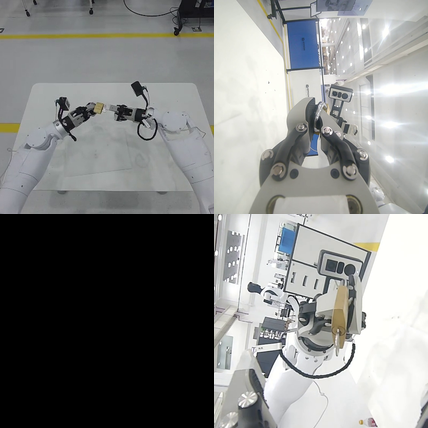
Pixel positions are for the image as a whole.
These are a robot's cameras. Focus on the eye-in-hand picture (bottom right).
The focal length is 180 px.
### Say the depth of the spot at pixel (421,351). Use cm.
The spot at pixel (421,351) sits about 31.0 cm away.

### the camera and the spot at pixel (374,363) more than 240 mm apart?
Yes.

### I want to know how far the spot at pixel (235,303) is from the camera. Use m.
6.399 m or so.

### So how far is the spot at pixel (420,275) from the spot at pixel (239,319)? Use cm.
Close to 626.4 cm.

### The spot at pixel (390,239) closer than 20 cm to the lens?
No.

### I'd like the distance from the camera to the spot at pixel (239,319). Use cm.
Roughly 601.4 cm.

